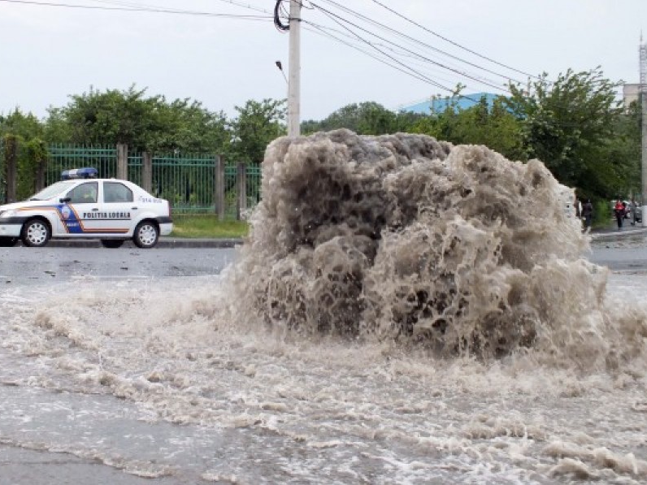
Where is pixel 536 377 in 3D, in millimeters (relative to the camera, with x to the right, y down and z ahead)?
(1218, 774, 4902)

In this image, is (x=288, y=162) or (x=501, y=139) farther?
(x=501, y=139)

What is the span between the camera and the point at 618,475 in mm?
3260

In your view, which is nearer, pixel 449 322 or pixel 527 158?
pixel 449 322

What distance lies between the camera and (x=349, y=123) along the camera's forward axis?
262ft

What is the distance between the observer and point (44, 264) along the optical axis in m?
11.8

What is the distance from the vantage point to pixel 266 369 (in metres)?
5.08

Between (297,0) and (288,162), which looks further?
(297,0)

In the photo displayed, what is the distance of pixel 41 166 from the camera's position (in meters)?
22.8

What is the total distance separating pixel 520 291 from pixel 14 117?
122 feet

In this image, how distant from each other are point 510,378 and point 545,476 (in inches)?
64.3

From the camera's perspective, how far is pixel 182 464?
130 inches

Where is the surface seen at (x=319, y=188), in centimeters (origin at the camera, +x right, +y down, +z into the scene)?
(-3, -39, 609)

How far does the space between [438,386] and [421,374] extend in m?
0.23

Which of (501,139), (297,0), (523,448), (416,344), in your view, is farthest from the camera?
(501,139)

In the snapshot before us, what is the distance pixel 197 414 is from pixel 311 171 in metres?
2.47

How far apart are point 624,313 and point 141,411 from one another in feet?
11.4

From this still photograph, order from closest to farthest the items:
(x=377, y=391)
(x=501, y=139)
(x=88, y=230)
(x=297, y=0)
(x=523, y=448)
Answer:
(x=523, y=448) < (x=377, y=391) < (x=88, y=230) < (x=297, y=0) < (x=501, y=139)

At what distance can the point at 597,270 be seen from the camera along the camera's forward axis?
5.88 metres

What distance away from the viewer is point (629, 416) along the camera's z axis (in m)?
4.19

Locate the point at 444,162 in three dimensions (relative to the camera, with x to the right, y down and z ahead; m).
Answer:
(0.85, -0.57, 6.02)

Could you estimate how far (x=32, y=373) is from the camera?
482 cm

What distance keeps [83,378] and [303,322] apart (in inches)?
67.9
